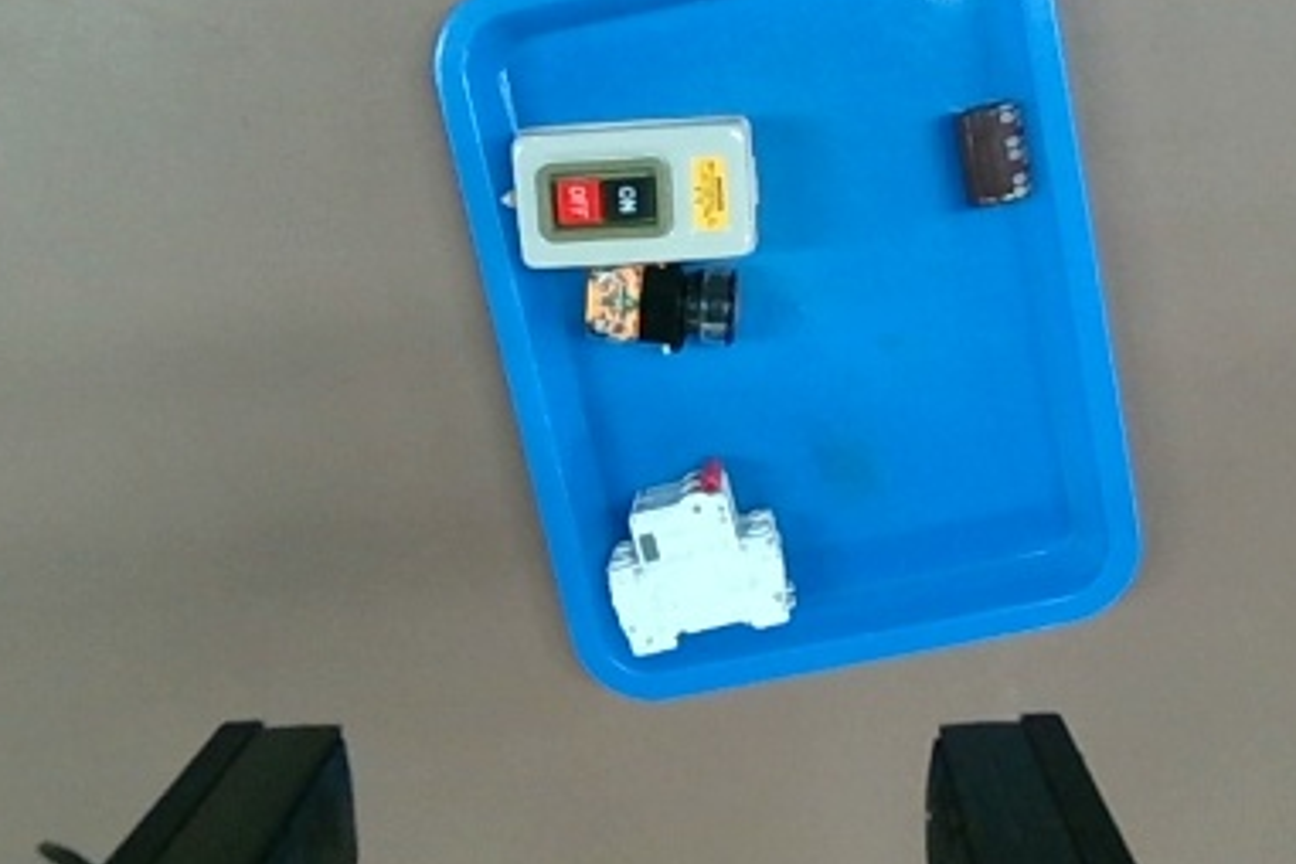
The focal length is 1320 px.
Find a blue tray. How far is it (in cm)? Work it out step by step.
Location: (913, 382)
Endpoints: (501, 355), (1088, 238)
Size in pixels = sqrt((1088 - 501)**2 + (355 - 238)**2) = 599 px
Actual size ~ 26.0 cm
Distance = focal length * actual size / size in pixels = 1320 * 26.0 / 599 = 57.3 cm
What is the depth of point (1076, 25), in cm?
58.1
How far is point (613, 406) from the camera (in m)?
0.615
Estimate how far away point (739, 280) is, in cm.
60.3
